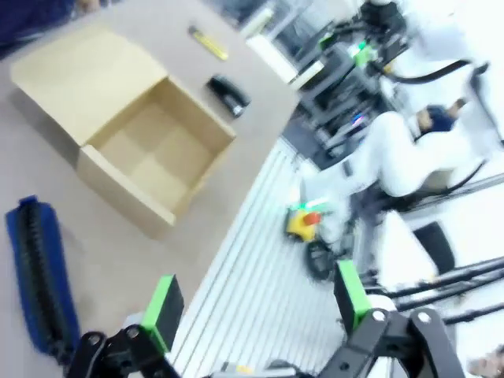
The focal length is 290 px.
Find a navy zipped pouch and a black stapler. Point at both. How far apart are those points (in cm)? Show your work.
Navy zipped pouch: pixel (39, 276), depth ≈ 25.5 cm
Black stapler: pixel (227, 94), depth ≈ 67.7 cm
Offset in the image plane ≈ 38.5 cm
Depth offset = 67.7 − 25.5 = 42.2 cm
Distance = √(offset in the image plane² + depth offset²) = √(38.5² + 42.2²) = 57.1 cm
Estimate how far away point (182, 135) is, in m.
0.587
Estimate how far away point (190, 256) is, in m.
0.506
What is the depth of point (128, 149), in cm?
49.5
